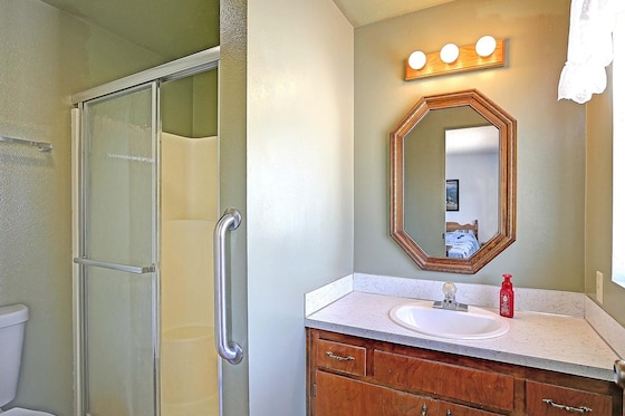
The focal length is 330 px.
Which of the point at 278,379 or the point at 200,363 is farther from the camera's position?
the point at 200,363

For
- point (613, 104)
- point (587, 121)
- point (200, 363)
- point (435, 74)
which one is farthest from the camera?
point (200, 363)

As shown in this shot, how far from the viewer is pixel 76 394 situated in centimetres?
177

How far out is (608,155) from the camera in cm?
121

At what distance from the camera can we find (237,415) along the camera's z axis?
3.94ft

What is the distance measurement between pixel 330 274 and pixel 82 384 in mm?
1503

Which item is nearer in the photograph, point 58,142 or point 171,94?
point 58,142

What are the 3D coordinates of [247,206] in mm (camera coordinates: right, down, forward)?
(-236, -3, 1195)

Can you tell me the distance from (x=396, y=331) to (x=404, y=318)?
0.27 m

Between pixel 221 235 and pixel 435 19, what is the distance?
1658 millimetres

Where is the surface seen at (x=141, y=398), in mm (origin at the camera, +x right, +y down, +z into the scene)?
(-925, 1034, 1750)

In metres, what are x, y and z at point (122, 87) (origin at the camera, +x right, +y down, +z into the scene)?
(-0.98, -0.62, 1.73)

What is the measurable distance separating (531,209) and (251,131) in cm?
138

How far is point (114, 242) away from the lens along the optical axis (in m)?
1.82

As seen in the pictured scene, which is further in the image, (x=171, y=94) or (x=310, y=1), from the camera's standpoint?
(x=171, y=94)

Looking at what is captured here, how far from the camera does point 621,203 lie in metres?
1.15

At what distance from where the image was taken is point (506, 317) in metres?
1.50

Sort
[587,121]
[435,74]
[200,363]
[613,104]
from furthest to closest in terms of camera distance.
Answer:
1. [200,363]
2. [435,74]
3. [587,121]
4. [613,104]

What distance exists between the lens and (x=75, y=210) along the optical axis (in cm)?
176

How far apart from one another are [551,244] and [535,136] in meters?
0.53

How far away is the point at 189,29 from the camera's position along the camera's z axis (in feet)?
6.58

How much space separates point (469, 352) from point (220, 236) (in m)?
0.99

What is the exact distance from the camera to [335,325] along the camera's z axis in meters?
1.42
